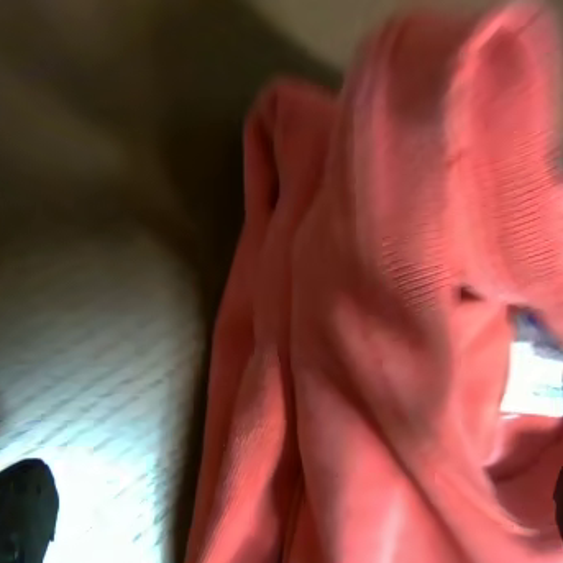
Could you tell me how far to the left or right the red cloth at (375, 486) is from the fingers? No need to be exact.

16 millimeters to the right to line up with the red cloth at (375, 486).

How far should the end effector advance along its axis to be level with the red cloth at (375, 486)? No need to be exact.

It's 15 millimeters.

